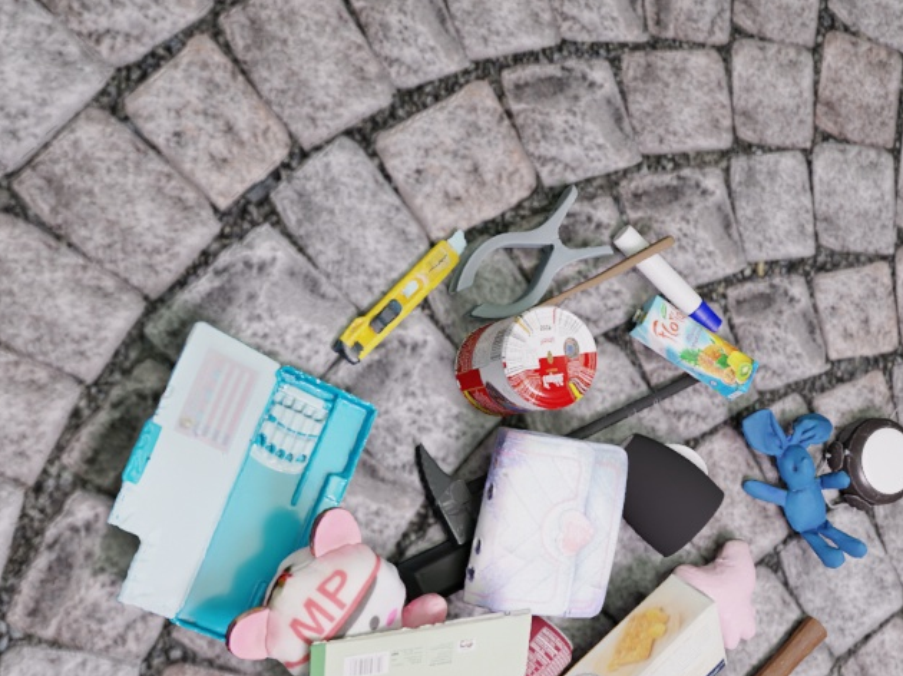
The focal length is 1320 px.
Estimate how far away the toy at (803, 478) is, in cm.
130.4
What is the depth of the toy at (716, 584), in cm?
125.9
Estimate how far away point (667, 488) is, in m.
1.19
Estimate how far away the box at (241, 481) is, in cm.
106.1
